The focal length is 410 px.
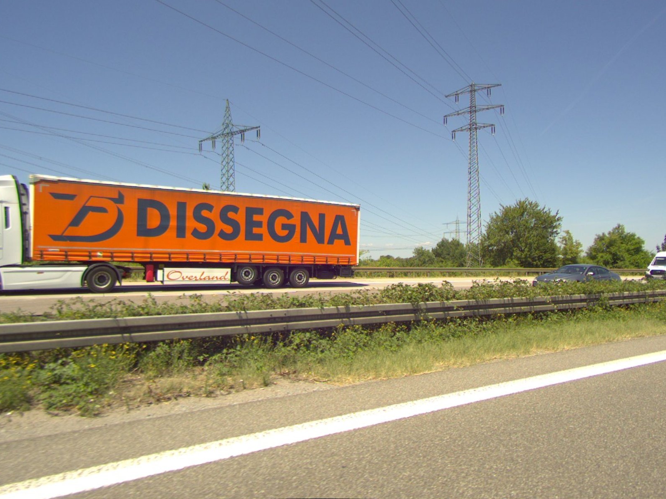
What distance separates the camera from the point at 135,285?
684 inches

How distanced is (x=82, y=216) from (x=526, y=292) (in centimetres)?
1533

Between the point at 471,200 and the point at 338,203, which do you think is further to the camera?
the point at 471,200

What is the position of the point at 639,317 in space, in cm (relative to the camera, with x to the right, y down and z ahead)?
(718, 153, 976)

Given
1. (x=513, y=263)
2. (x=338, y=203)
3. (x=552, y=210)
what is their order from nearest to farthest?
(x=338, y=203) < (x=513, y=263) < (x=552, y=210)

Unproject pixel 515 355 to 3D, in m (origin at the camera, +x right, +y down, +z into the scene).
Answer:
(2.80, 1.56, 6.33)

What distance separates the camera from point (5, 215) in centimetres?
1358

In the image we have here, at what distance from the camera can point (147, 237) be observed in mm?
15862

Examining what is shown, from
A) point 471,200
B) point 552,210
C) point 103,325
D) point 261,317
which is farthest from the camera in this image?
point 471,200

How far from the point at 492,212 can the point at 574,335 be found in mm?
44505

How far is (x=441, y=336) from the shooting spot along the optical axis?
7041 mm

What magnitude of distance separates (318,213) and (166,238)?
22.8 ft

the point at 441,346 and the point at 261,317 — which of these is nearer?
the point at 261,317

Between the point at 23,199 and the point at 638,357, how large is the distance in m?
17.4

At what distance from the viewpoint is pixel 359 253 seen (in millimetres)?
21000

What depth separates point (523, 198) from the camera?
47.2 meters

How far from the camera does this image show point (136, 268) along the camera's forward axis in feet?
51.2

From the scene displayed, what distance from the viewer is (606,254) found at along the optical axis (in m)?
52.2

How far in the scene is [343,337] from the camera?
6.09 m

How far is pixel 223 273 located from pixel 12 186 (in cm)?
792

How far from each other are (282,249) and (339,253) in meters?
3.12

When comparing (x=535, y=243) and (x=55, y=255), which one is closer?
(x=55, y=255)

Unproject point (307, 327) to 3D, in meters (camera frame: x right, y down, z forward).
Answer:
(-0.40, 1.16, 6.33)
